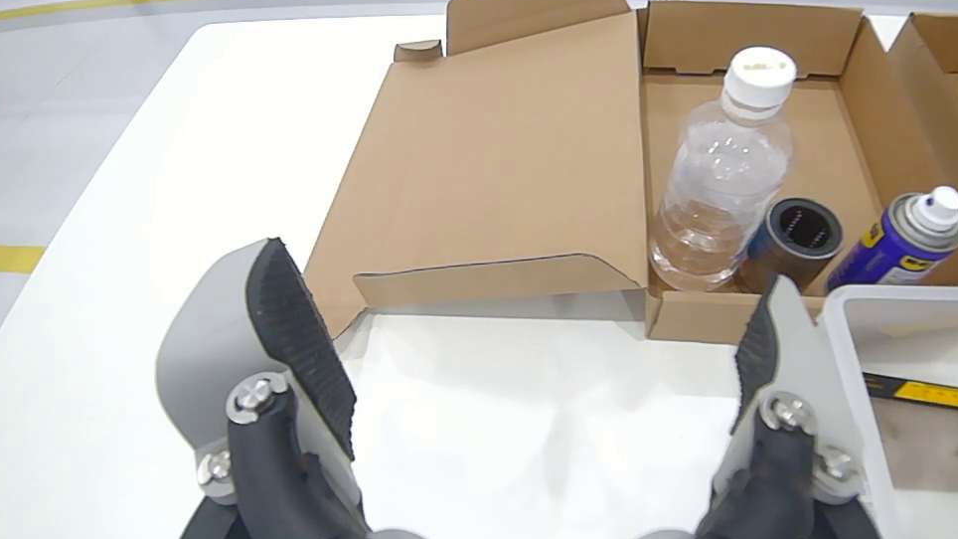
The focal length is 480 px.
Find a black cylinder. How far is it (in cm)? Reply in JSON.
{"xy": [803, 233], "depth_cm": 32.5}
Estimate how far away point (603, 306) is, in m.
0.362
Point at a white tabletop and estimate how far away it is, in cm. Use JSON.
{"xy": [144, 289], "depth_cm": 39.1}
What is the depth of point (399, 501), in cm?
29.8
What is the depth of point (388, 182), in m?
0.424
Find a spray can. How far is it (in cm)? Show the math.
Pixel: (902, 242)
Endpoints: (875, 223), (928, 275)
Span in the image = sqrt((928 - 875)^2 + (275 - 223)^2) = 74 px
Actual span ≈ 4.6 cm
Depth = focal length * actual span / span in the image = 480 * 4.6 / 74 = 29.8 cm
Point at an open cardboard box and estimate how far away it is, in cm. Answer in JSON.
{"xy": [502, 169], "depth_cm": 39.1}
